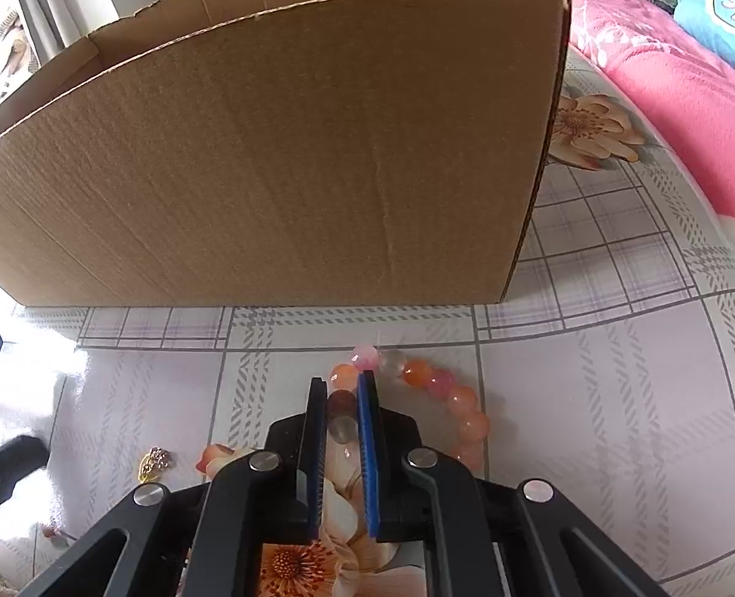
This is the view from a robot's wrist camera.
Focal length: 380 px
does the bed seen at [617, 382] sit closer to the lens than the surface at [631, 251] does Yes
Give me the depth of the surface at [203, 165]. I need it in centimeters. 8.5 cm
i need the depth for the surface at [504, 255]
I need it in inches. 4.5 in
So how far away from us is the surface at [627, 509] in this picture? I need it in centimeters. 8.5 cm
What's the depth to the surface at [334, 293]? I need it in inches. 5.5 in
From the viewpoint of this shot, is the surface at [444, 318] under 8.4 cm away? No
